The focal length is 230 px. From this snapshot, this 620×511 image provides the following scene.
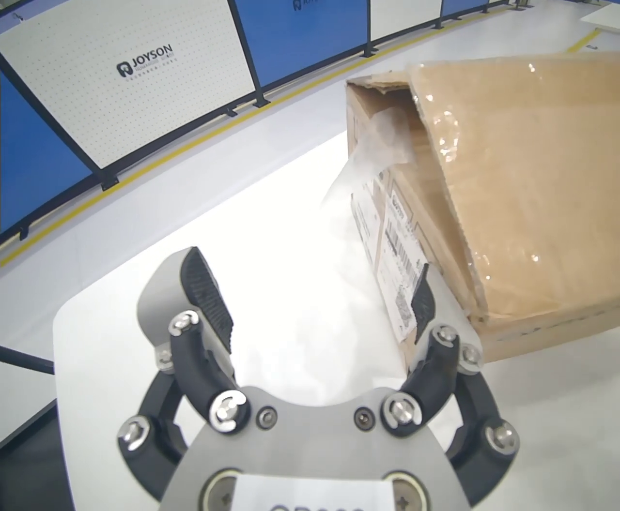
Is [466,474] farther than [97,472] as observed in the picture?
No

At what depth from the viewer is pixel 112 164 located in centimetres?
172.9

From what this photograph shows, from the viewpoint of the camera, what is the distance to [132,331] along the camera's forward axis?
0.284 m

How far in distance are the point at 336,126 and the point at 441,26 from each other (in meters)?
2.982

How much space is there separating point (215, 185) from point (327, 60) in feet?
6.288

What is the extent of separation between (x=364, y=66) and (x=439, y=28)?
67.27 inches

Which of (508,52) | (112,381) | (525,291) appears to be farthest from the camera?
(508,52)

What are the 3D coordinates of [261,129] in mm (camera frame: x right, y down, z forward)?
(-443, -1023, 1841)

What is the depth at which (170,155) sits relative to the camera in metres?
1.841

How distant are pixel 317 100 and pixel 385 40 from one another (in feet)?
5.008

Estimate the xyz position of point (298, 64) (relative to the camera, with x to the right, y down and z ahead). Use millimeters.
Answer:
(-174, -1849, 2161)

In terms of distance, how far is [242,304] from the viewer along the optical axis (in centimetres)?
28.4

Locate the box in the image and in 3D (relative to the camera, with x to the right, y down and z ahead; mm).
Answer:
[509,169], at (78, -35, 89)

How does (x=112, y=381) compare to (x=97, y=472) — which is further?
(x=112, y=381)

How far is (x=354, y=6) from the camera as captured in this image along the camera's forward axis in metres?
2.128

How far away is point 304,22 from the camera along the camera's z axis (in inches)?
77.20

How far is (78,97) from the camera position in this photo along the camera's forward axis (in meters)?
1.386

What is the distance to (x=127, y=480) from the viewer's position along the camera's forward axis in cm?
19.7
